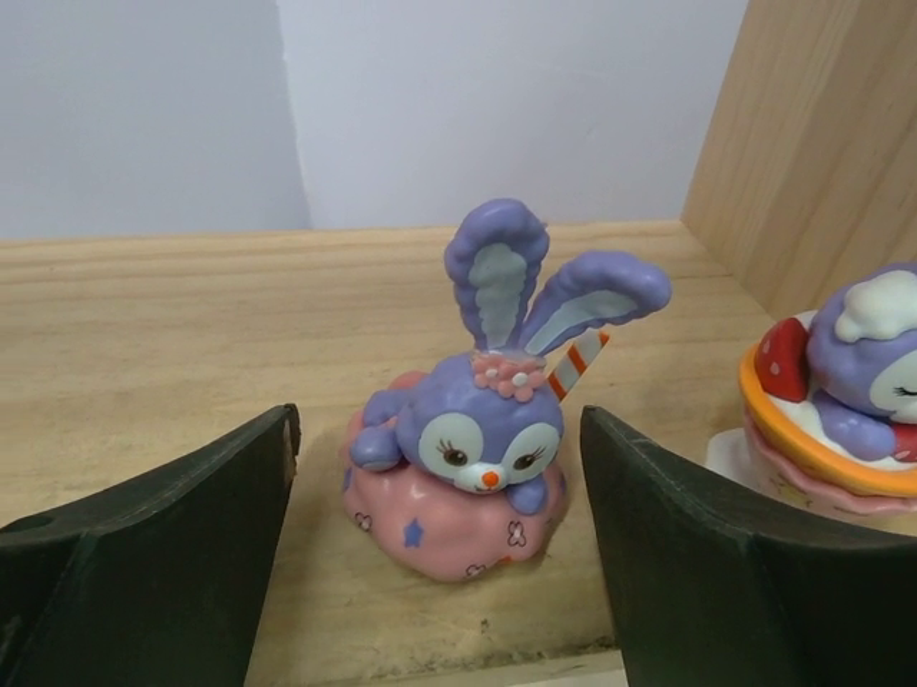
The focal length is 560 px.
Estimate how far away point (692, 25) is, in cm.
36.9
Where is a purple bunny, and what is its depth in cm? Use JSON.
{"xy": [861, 351], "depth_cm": 10.8}
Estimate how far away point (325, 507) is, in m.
0.150
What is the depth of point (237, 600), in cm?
10.9
